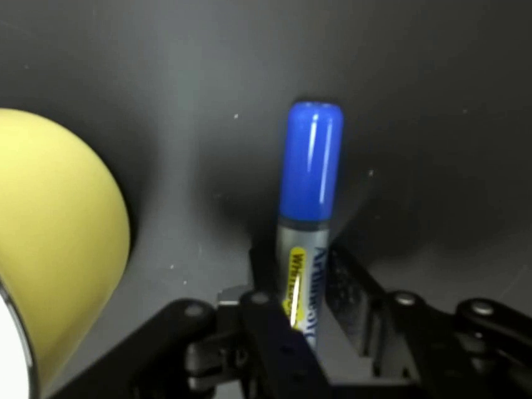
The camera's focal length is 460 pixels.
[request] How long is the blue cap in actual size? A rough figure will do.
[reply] I'd say 4 cm.
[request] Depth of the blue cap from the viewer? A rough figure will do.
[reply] The blue cap sits about 14 cm away.
